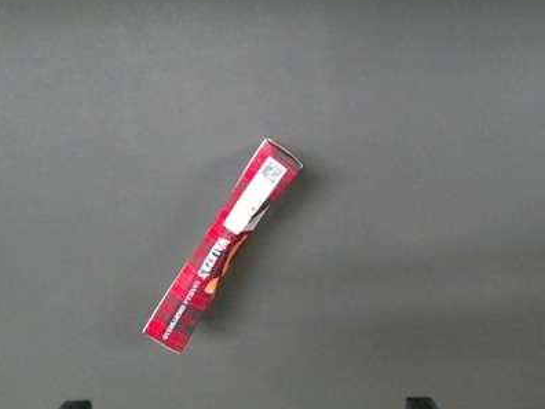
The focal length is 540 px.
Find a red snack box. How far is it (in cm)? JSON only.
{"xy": [223, 245], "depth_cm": 49.7}
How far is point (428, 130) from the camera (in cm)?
54.7
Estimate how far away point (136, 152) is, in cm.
55.0
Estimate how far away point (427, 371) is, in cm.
59.5
